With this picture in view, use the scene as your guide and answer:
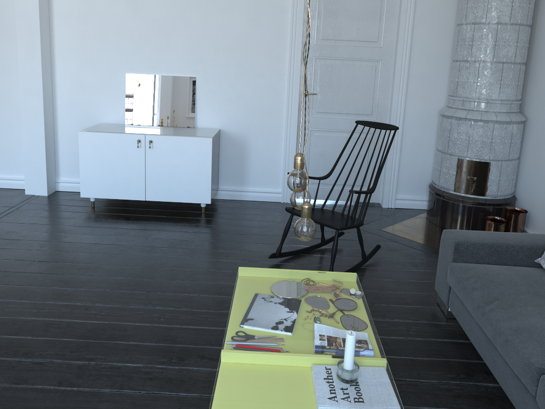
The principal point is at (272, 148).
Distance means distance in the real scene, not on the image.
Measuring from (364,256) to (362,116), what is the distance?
175 cm

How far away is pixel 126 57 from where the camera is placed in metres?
4.61

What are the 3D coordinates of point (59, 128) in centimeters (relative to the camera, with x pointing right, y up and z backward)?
(-216, 20, -476)

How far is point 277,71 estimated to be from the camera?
461 centimetres

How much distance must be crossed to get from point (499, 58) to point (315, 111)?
67.7 inches

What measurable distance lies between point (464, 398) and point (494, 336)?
1.03ft

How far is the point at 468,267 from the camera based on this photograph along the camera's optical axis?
101 inches

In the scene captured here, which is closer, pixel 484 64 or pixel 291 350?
pixel 484 64

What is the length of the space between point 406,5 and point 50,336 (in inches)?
154

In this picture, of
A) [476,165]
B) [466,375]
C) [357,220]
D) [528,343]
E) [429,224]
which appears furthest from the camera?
[429,224]

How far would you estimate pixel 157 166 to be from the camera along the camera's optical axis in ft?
13.9

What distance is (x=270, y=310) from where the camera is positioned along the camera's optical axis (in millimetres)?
9772

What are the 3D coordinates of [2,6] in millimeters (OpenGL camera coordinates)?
(-2615, 1376, -4546)

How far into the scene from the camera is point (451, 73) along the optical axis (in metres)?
4.58

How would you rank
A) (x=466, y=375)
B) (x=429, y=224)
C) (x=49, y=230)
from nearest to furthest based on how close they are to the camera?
(x=466, y=375), (x=49, y=230), (x=429, y=224)

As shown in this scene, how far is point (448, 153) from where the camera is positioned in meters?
4.22

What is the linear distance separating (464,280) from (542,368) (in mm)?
737

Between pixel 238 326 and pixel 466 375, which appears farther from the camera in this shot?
pixel 238 326

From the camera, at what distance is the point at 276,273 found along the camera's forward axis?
9.91m

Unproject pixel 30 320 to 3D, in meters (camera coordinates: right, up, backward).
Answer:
(-1.31, -0.93, -2.53)

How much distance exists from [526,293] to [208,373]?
1582mm

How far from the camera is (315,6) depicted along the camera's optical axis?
454 cm

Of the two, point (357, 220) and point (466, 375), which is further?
point (357, 220)
